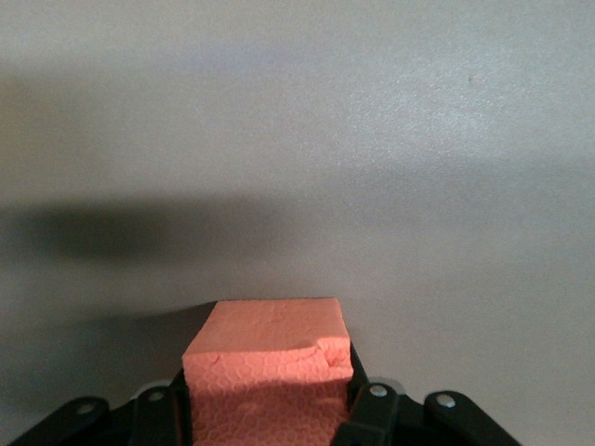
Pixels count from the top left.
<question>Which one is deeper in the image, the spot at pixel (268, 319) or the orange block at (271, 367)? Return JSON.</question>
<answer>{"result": "spot at pixel (268, 319)"}</answer>
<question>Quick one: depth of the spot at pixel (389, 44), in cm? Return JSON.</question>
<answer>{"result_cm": 16.1}</answer>
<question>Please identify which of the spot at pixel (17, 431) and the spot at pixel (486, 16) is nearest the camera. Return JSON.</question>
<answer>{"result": "spot at pixel (486, 16)"}</answer>
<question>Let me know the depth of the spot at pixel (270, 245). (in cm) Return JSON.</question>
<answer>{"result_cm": 17.2}</answer>
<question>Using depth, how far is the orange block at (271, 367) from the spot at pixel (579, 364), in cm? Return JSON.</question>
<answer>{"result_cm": 17.5}</answer>
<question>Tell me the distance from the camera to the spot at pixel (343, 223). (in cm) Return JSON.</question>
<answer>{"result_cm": 17.3}</answer>
